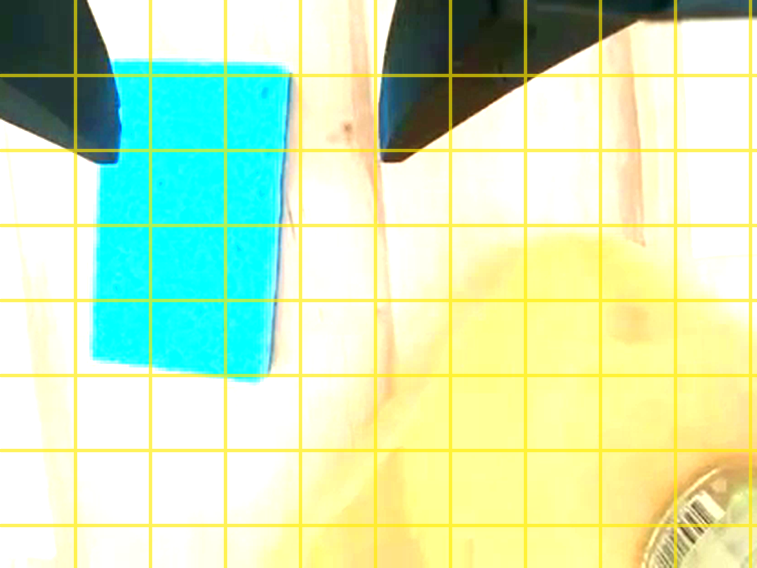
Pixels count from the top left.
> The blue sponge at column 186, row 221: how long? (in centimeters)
10.2
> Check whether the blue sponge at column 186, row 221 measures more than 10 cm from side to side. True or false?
False.
